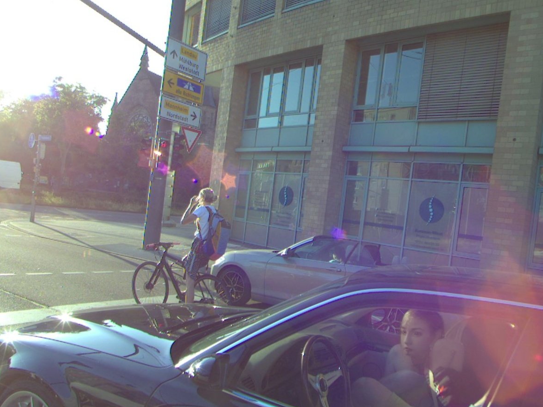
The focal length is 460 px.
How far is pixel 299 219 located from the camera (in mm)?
16103

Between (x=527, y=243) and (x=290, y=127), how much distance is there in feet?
36.0

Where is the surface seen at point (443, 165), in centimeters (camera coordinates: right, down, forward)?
(503, -106, 1353)

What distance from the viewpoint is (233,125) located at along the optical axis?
18567mm

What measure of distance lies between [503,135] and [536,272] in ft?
10.9

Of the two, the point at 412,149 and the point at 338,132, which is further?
the point at 338,132

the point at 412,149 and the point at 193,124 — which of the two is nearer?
the point at 412,149

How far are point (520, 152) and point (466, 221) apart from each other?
7.28 ft

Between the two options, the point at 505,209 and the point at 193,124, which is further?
the point at 193,124

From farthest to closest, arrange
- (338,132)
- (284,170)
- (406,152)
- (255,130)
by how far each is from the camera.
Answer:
(284,170) > (255,130) > (338,132) > (406,152)

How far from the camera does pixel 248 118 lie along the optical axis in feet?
61.4

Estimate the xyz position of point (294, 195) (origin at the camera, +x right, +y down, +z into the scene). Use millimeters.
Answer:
(810, -270, 16347)

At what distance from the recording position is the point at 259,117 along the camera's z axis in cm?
1818

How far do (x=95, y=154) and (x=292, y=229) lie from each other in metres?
52.1

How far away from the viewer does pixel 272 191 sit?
56.1ft

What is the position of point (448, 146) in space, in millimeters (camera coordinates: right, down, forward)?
(4897, -1507, 12820)

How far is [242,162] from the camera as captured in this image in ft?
62.2

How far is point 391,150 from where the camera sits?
44.5 feet

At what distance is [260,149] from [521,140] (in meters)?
9.02

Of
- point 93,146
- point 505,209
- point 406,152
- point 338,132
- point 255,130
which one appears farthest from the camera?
point 93,146

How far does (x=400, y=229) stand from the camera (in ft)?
44.3

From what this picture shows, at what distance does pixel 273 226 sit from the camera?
16937 mm

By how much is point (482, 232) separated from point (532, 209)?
131 cm
